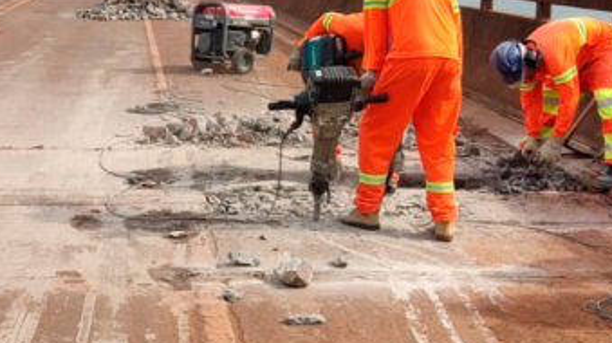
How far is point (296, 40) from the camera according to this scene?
758 inches

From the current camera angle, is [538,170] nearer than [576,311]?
No

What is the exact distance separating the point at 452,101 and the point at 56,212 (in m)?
2.67

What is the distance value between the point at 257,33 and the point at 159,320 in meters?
9.41

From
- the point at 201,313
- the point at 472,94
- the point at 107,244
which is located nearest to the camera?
the point at 201,313

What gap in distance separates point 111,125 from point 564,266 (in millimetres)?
5039

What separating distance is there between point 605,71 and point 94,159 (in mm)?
4058

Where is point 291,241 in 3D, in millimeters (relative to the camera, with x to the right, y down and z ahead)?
(-94, 431, 5928)

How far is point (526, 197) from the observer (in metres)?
7.26

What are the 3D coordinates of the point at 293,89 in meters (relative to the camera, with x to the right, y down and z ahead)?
(-0.18, -1.03, 12.15)

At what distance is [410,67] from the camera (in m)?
5.99

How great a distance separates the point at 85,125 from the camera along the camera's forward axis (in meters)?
9.27

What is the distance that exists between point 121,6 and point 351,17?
1825cm

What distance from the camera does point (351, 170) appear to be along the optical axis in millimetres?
8004

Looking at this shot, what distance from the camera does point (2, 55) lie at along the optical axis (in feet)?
49.6

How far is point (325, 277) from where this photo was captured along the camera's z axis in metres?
5.32

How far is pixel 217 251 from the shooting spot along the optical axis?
5.64 meters

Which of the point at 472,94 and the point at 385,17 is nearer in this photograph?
the point at 385,17

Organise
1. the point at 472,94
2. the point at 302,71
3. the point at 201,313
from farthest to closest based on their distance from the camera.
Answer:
1. the point at 472,94
2. the point at 302,71
3. the point at 201,313

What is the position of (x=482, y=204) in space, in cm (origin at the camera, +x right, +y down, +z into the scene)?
(124, 24, 700)

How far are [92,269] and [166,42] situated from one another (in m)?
12.8

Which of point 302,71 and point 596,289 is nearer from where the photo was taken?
point 596,289

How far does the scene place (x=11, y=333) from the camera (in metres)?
4.30
